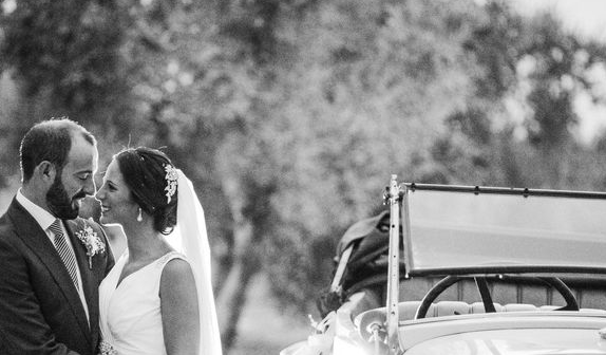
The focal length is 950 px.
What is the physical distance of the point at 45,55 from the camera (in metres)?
11.0

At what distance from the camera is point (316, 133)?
1255 cm

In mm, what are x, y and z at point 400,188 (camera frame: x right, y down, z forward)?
(413, 48, 4047)

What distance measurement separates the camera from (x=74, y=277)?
3534 millimetres

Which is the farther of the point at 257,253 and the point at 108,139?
the point at 257,253

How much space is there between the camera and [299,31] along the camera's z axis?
12.2 meters

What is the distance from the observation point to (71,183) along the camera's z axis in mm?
3573

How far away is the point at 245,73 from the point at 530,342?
358 inches

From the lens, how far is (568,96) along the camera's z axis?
58.1 feet

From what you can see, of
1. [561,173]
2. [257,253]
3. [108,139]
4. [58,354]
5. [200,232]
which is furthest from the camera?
[561,173]

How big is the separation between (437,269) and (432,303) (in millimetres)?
500

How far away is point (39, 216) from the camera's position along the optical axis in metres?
3.49

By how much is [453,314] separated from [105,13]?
26.2 ft

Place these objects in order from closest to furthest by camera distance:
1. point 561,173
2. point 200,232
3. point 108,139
point 200,232
point 108,139
point 561,173

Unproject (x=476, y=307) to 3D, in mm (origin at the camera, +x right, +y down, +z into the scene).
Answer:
(797, 600, 4381)

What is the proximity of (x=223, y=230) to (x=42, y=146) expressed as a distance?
9.84 meters

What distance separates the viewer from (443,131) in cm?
1371

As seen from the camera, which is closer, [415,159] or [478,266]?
[478,266]

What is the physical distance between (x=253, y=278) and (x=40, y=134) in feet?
39.1

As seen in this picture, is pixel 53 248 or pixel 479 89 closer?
pixel 53 248

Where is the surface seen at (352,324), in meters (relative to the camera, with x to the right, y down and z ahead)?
(0.23, 0.69, 4.44)

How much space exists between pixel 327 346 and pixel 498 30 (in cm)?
1144

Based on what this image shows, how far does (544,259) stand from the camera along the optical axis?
421 cm
